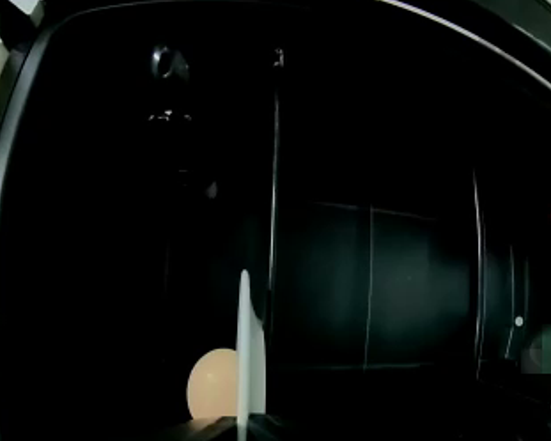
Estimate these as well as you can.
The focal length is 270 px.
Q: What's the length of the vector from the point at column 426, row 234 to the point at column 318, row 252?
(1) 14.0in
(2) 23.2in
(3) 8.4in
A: 3
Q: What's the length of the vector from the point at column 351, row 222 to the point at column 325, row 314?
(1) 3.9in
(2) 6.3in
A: 2
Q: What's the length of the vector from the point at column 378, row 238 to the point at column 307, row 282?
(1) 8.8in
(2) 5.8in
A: 2
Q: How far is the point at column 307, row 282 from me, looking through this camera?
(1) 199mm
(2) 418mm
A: 2
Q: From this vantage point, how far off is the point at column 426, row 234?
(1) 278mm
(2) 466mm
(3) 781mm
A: 2
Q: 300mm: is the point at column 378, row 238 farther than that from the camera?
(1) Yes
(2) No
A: 1
